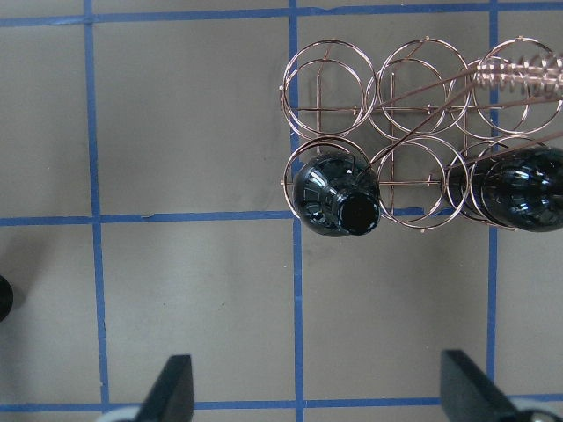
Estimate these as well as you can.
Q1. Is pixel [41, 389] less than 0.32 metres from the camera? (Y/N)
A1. N.

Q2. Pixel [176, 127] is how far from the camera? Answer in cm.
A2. About 48.6 centimetres.

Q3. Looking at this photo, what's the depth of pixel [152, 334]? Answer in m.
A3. About 0.504 metres.

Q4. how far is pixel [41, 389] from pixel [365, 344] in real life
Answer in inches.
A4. About 16.2 inches.

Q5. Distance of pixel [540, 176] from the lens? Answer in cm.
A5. About 31.8 centimetres.

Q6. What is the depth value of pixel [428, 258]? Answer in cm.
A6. About 49.4 centimetres.

